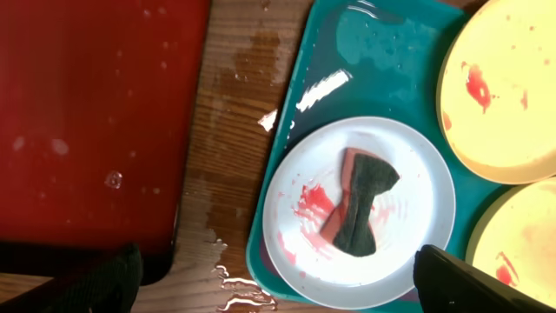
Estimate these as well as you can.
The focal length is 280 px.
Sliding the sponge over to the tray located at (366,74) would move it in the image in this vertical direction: up.
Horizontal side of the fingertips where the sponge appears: right
